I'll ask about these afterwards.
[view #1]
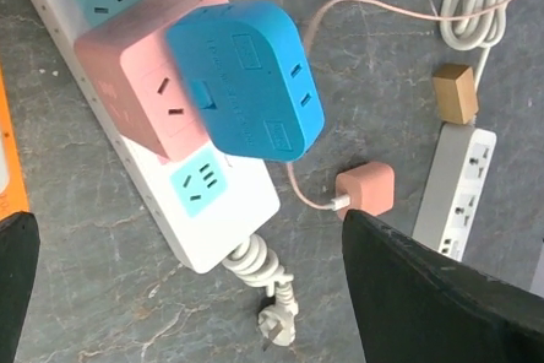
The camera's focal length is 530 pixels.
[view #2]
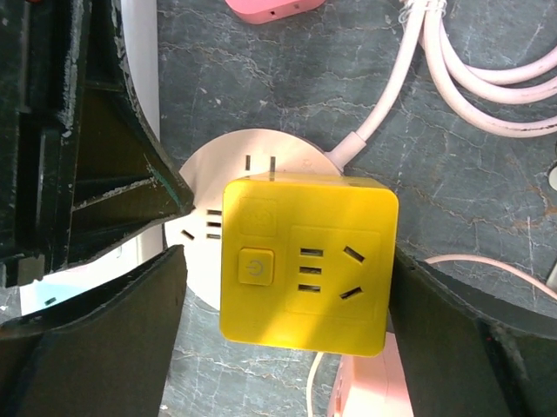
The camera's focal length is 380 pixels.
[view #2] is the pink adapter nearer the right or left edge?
right
